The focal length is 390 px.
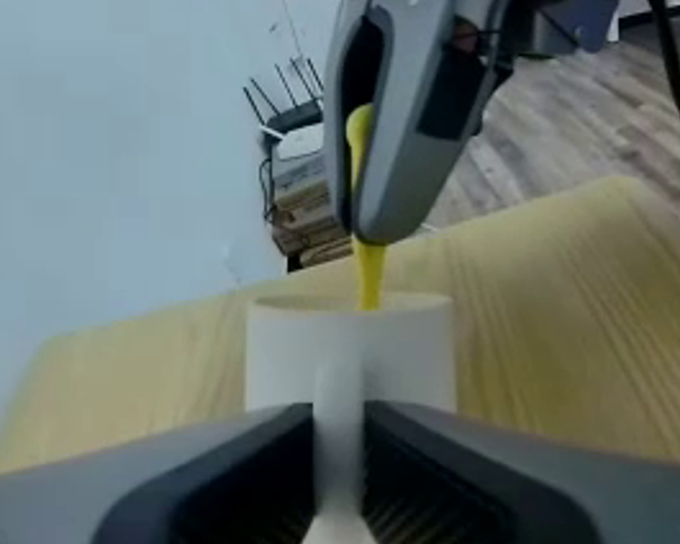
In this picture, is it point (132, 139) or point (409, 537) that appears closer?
point (409, 537)

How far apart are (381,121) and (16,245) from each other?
461 mm

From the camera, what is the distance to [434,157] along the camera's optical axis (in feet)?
0.42

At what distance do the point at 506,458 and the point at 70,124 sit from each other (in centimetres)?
64.2

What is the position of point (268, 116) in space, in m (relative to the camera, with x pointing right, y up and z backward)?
(-0.288, 0.618, -1.439)

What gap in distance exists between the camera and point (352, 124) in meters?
0.14

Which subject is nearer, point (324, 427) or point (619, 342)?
point (324, 427)

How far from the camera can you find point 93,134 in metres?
0.52

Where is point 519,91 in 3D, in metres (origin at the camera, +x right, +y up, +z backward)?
(0.868, 0.833, -1.613)

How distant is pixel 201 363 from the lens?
0.947 ft

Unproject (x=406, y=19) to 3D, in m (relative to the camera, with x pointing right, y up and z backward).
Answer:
(0.024, 0.085, -0.112)

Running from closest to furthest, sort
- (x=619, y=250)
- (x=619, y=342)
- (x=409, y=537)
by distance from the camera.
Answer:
(x=409, y=537)
(x=619, y=342)
(x=619, y=250)

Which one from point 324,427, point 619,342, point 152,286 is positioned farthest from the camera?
point 152,286

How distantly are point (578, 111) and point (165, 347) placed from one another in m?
1.70

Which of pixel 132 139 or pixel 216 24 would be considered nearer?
pixel 132 139

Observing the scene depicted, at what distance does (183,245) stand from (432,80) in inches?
27.93

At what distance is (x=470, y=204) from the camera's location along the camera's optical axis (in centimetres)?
122.8

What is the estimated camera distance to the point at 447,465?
75mm

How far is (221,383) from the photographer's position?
0.884 feet

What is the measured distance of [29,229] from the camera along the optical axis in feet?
1.28

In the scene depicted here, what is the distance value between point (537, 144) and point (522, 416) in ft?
4.61

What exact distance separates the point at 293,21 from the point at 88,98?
148.5 cm

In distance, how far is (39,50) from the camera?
0.41 m
